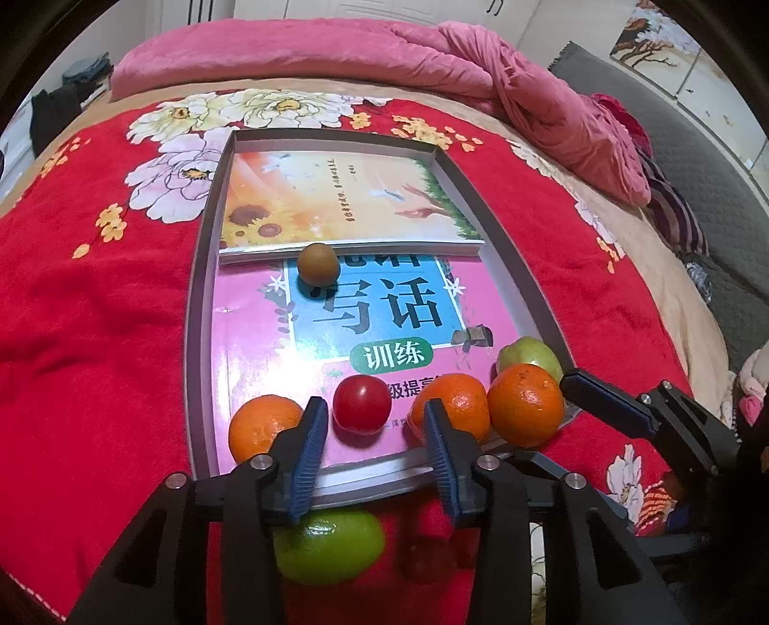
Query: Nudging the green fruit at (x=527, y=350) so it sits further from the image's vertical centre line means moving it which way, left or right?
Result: right
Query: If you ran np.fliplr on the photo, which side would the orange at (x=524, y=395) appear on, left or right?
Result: left
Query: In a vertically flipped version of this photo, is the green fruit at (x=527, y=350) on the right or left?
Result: right
